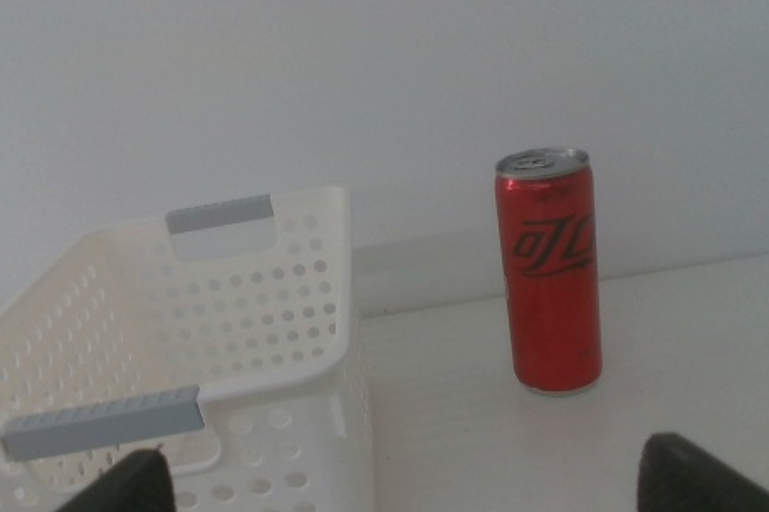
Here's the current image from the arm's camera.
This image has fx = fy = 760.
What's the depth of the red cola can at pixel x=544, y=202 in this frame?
434 millimetres.
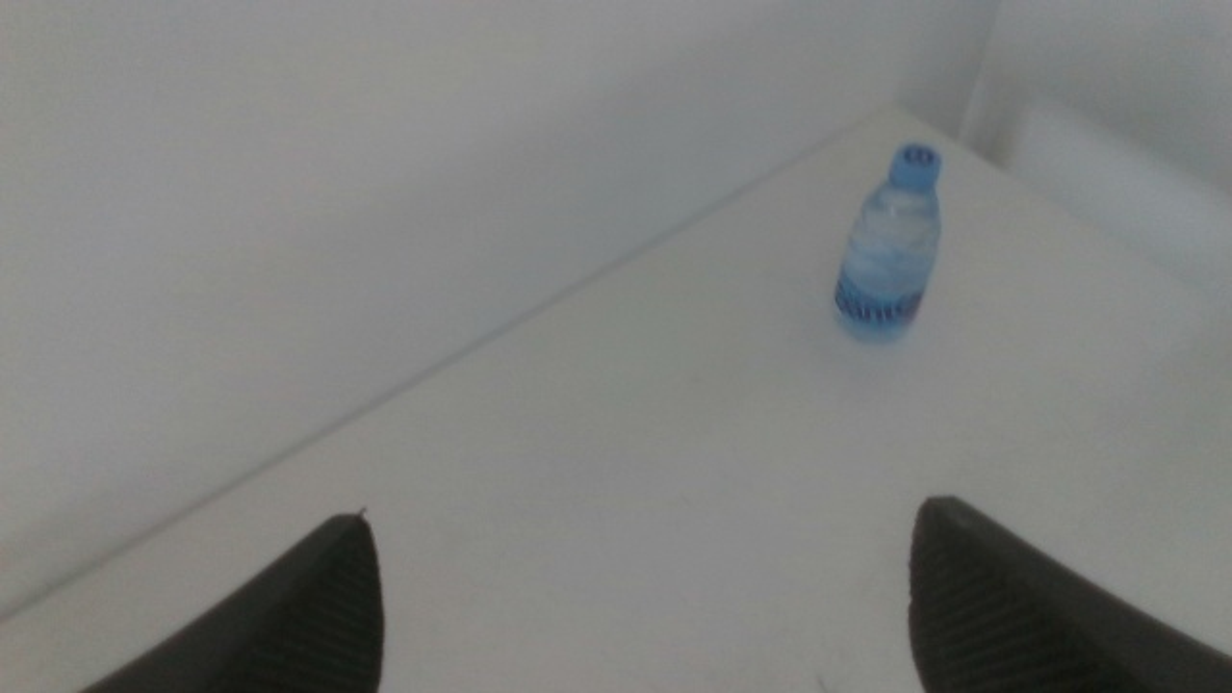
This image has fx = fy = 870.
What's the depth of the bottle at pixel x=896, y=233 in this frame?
606 millimetres.
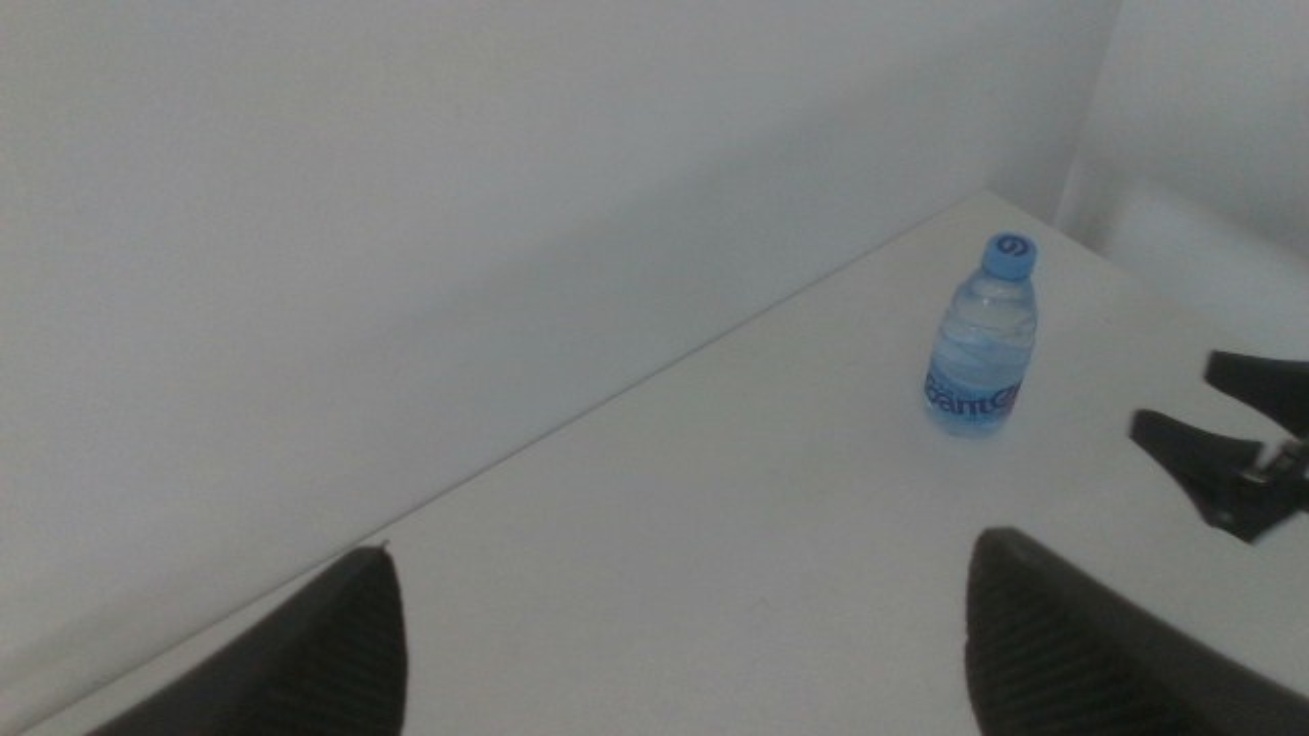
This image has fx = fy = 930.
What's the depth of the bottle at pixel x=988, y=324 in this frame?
612 millimetres.
